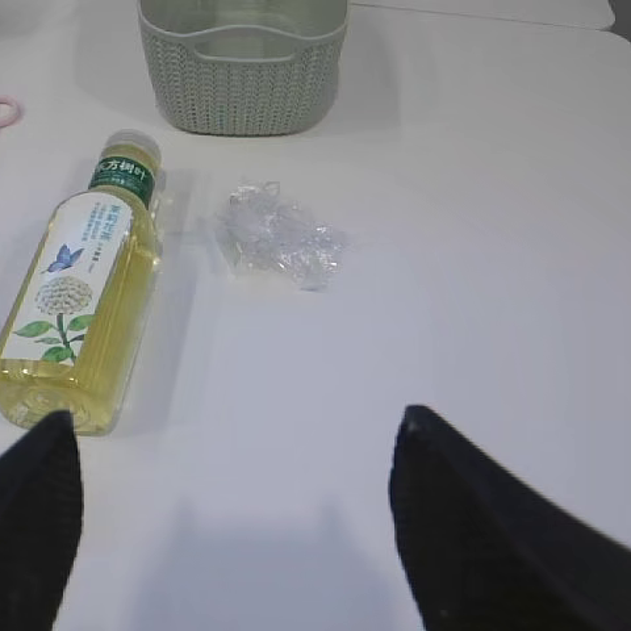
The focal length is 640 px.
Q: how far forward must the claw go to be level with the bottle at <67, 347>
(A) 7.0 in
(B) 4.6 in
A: A
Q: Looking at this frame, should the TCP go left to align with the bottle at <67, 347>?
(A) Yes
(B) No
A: A
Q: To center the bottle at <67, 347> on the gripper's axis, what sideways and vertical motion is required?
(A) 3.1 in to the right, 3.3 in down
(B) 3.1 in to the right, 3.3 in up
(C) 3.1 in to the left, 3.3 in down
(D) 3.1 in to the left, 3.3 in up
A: C
